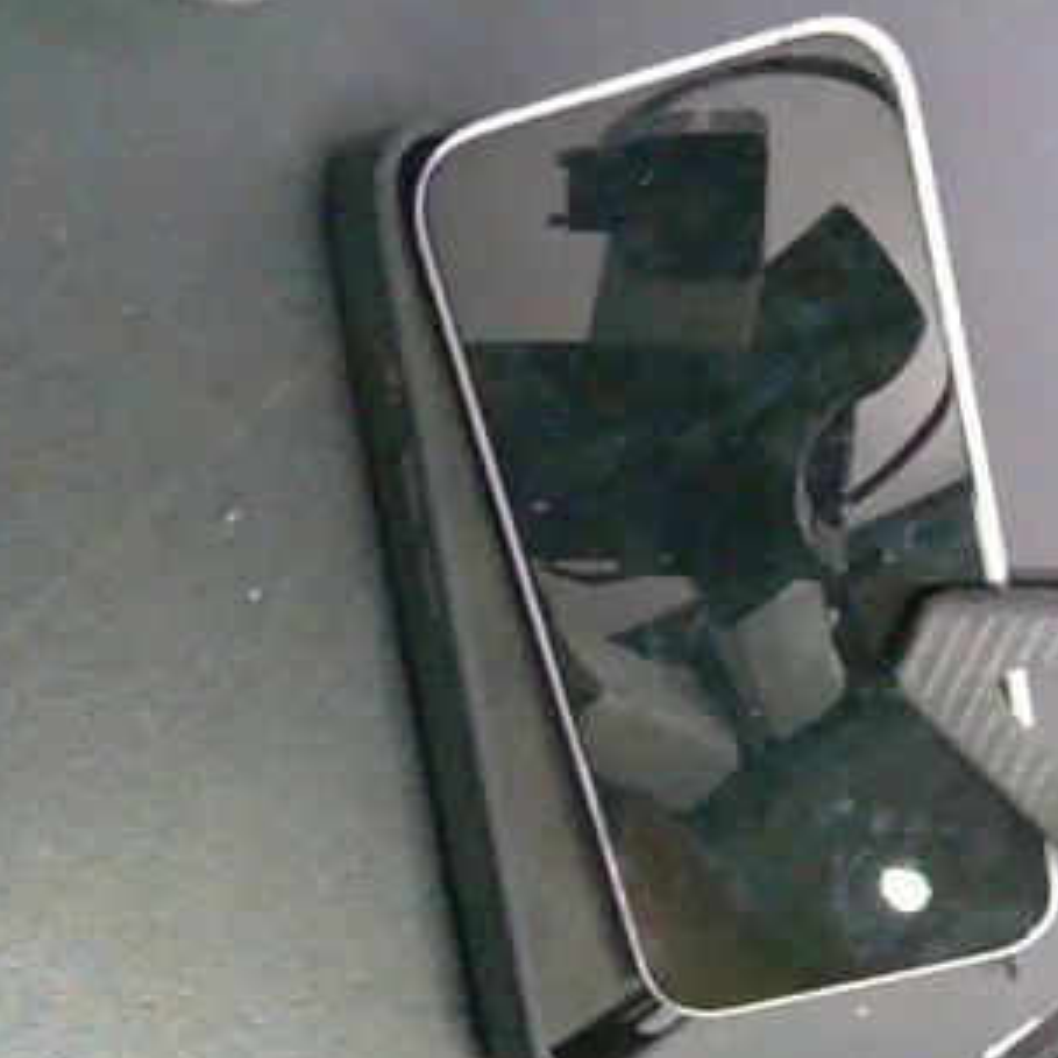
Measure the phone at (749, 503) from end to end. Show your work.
Actual size ≈ 14.3 cm
Edges: (642, 74), (869, 982)
Size in pixels = √((869 − 642)² + (982 − 74)²) = 936 px
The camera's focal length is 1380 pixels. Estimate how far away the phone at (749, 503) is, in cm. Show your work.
Distance = focal length × actual size ÷ size in pixels = 1380 × 14.3 ÷ 936 = 21.1 cm
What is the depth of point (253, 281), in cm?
17.9
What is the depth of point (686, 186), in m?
0.189
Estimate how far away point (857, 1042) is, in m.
0.329
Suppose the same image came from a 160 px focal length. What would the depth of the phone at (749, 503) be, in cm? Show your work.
Distance = focal length × actual size ÷ size in pixels = 160 × 14.3 ÷ 936 = 2.4 cm
